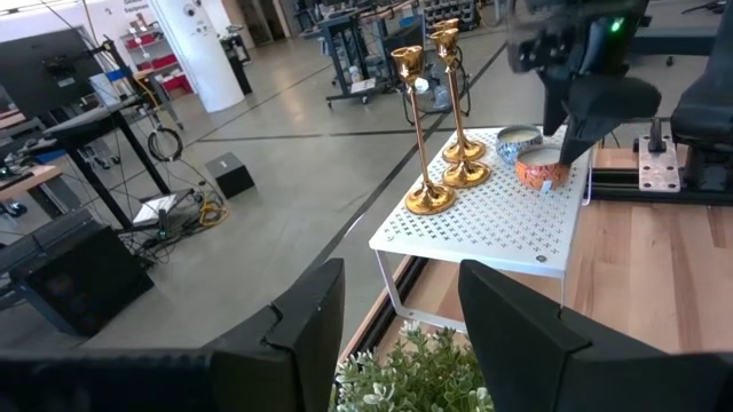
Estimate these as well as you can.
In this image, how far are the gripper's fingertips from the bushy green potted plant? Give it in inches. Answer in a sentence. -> The gap from the gripper tips to the bushy green potted plant is around 7.6 inches.
